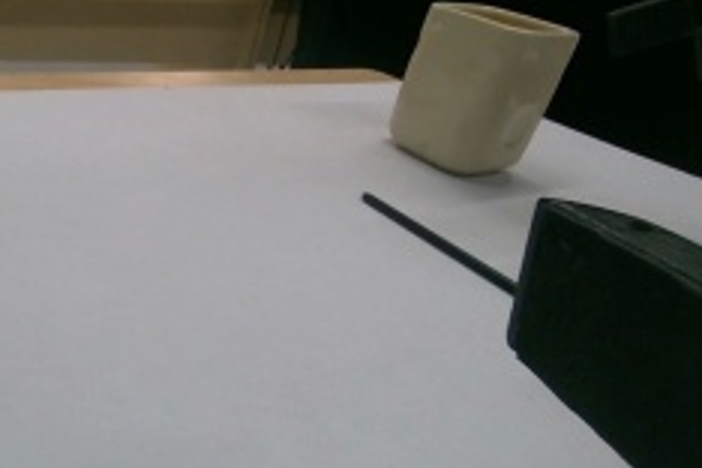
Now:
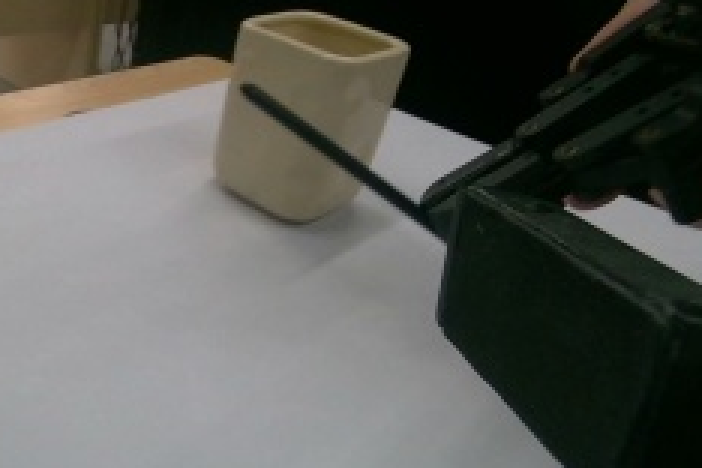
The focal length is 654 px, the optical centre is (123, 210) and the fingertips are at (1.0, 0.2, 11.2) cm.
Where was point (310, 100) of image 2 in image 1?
[485, 68]
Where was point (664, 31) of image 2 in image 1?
out of view
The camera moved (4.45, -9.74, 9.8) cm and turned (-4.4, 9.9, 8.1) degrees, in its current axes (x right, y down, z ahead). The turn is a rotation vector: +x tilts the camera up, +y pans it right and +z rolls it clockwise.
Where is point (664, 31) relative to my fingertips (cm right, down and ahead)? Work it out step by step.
Same point in image 1: out of view, so can't triangulate
Depth by eye ≈ 21.9 cm
Right of the camera ≈ 18.4 cm
Down from the camera ≈ -6.1 cm
From the fingertips = (right, down, depth) - fingertips = (18.4, -6.1, 21.9) - (1.0, 0.2, 11.2) = (17.4, -6.3, 10.7) cm
Is that point where the fingertips would close? no
